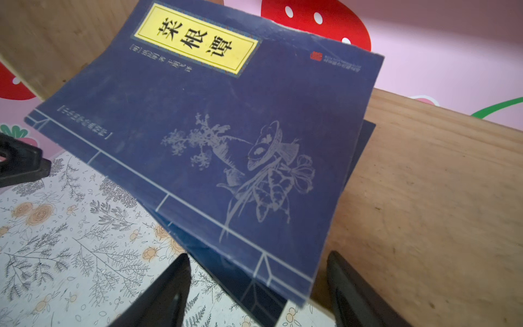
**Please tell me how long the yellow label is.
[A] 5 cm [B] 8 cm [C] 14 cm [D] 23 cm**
B

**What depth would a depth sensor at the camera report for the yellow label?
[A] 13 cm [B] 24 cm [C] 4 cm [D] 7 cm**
A

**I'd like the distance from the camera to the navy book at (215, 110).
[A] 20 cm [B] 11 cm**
B

